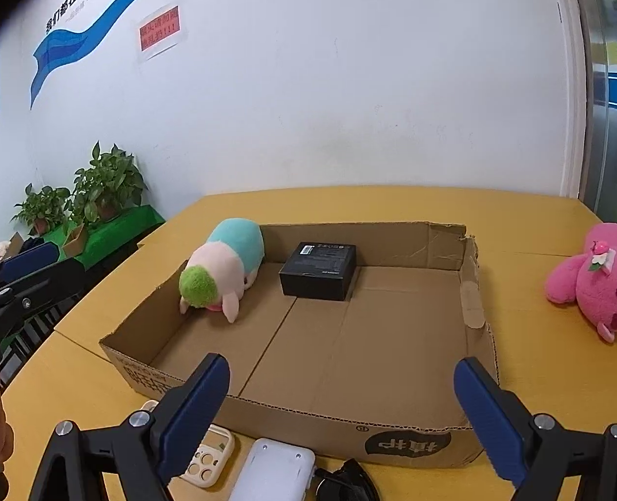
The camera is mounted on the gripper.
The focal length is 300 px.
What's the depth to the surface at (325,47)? Around 754 millimetres
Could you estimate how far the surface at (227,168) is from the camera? Around 1069 millimetres
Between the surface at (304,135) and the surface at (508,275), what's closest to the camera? The surface at (508,275)
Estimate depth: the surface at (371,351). Around 347 millimetres
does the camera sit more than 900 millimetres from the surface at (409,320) Nope
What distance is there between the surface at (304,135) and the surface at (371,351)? Around 765 millimetres
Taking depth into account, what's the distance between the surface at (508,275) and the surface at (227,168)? Around 973 millimetres
